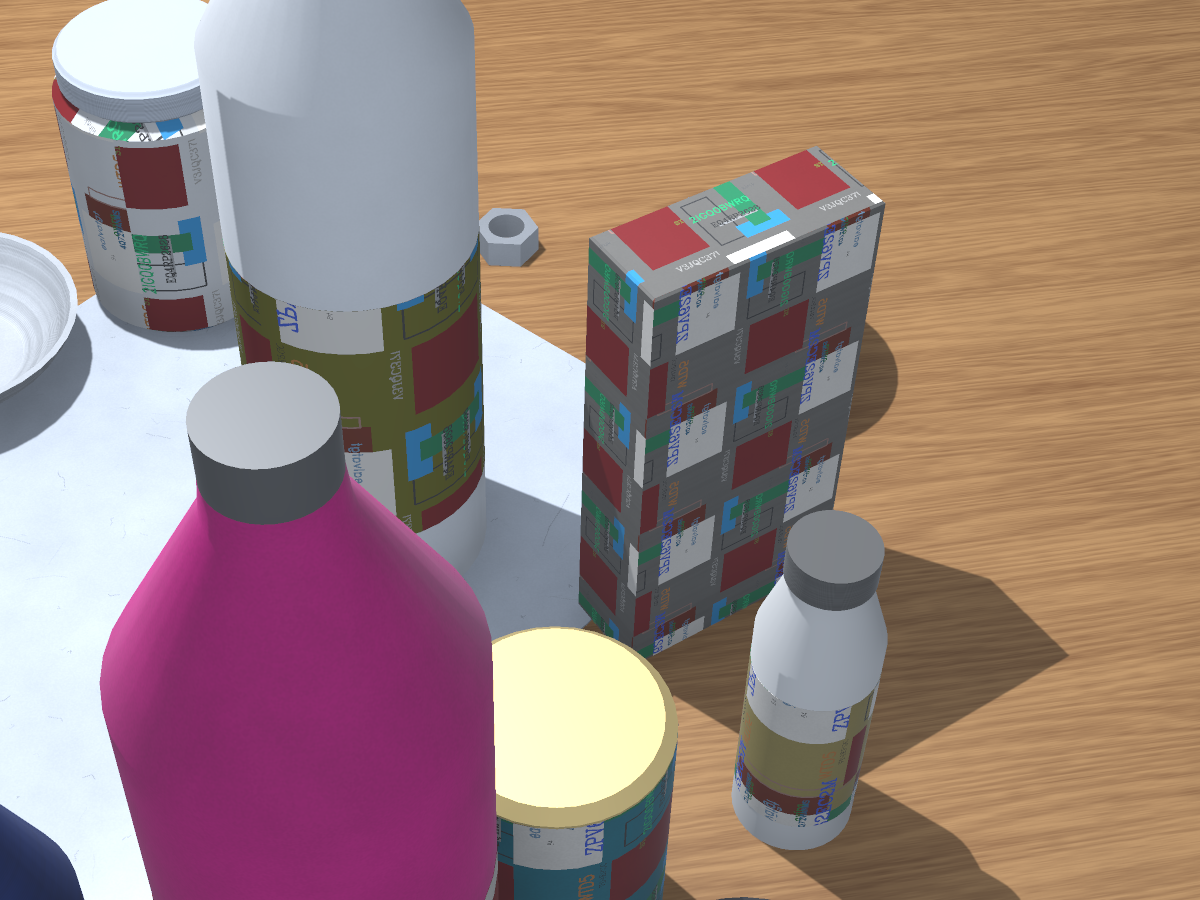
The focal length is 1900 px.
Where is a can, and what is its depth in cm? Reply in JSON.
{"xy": [581, 767], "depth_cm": 55.8}
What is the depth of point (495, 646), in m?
0.589
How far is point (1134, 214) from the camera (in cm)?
92.2
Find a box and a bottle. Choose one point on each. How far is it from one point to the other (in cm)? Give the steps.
Box: at (718, 391), depth ≈ 63.8 cm
Bottle: at (300, 676), depth ≈ 39.0 cm
Offset across the image ≈ 12.1 cm
Depth offset = 63.8 − 39.0 = 24.8 cm
Total distance = √(offset across the image² + depth offset²) = √(12.1² + 24.8²) = 27.6 cm
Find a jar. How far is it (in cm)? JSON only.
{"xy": [142, 162], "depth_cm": 76.9}
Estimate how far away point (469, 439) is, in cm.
70.5
